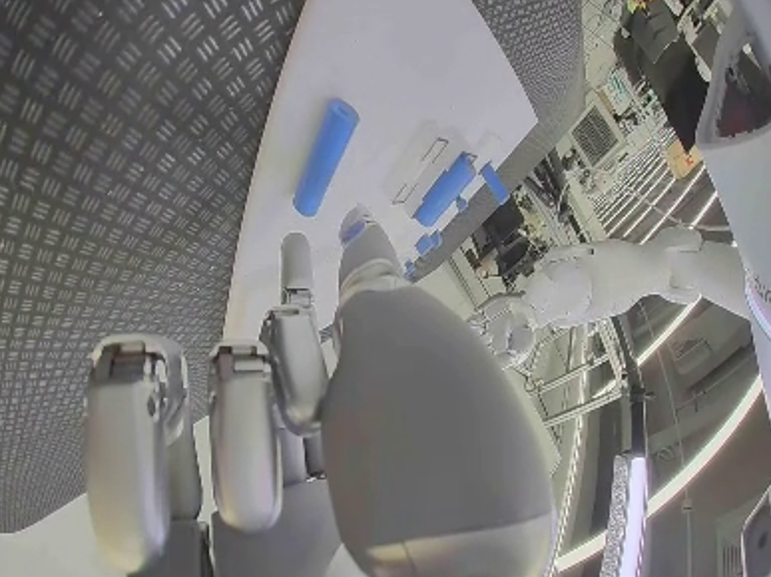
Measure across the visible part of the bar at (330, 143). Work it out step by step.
True size ≈ 4.8 cm
Edge pixels: (302, 213), (346, 104)
Size in the image = √((346 - 302)² + (213 - 104)²) = 118 px
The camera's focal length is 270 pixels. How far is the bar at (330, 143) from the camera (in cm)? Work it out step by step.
Depth = focal length × true size / size in the image = 270 × 4.8 / 118 = 11.0 cm
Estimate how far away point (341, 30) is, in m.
0.080
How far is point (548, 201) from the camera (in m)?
0.674
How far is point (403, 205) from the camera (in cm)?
21.3
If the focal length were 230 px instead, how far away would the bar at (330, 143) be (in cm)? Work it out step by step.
Depth = focal length × true size / size in the image = 230 × 4.8 / 118 = 9.4 cm
